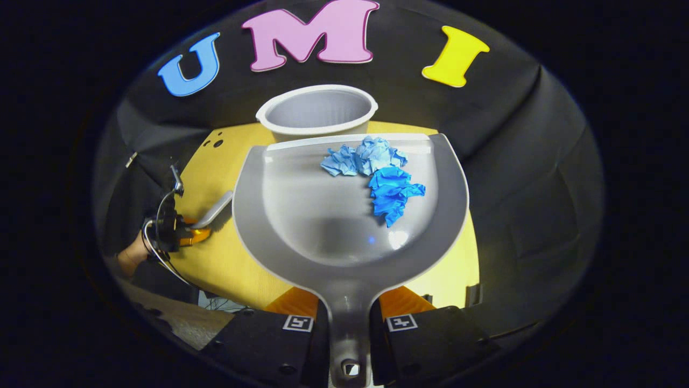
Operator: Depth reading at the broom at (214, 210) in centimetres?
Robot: 37.1 cm
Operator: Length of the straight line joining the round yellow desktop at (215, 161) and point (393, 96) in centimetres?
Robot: 73.5 cm
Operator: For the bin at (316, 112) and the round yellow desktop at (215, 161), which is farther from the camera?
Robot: the round yellow desktop
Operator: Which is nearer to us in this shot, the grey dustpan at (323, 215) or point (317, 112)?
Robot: the grey dustpan at (323, 215)
